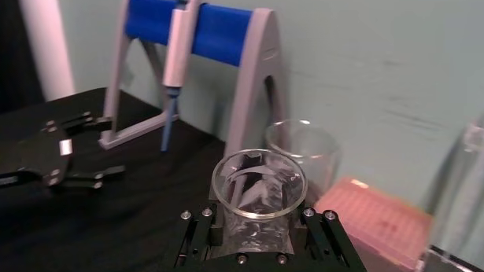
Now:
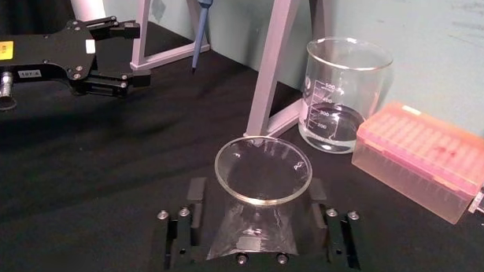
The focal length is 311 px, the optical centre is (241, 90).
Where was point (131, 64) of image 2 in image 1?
[101, 141]
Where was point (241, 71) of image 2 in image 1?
[208, 142]
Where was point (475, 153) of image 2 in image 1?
[413, 226]
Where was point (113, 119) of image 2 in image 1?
[85, 206]
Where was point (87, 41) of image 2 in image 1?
[63, 142]
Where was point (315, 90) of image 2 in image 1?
hidden
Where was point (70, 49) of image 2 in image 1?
[46, 154]
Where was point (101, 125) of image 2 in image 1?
[72, 213]
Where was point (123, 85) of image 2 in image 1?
[98, 185]
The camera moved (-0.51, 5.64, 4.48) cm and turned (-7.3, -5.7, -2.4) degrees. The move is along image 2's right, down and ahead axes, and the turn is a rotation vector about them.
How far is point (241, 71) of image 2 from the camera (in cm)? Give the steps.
In image 1: (208, 142)
Lens distortion: small
With the camera's turn undone = (208, 142) rotated by (7.3, 5.7, 2.4) degrees = (238, 101)
Disparity in y = 101 - 71 = 30 px
Pixels from centre = 101 - 90 = 11 px
Depth = (focal length * move down - pixels from centre * move ahead) / disparity = (311 * 5.64 - 11 * 4.48) / 30 = (1754.04 - 49.28) / 30 = 1704.76 / 30 = 56.8 cm
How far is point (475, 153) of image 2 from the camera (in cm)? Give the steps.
In image 1: (413, 226)
Lens distortion: small
With the camera's turn undone = (413, 226) rotated by (7.3, 5.7, 2.4) degrees = (441, 195)
Disparity in y = 195 - 153 = 42 px
Pixels from centre = 195 - 90 = 105 px
Depth = (focal length * move down - pixels from centre * move ahead) / disparity = (311 * 5.64 - 105 * 4.48) / 42 = (1754.04 - 470.4) / 42 = 1283.64 / 42 = 30.6 cm
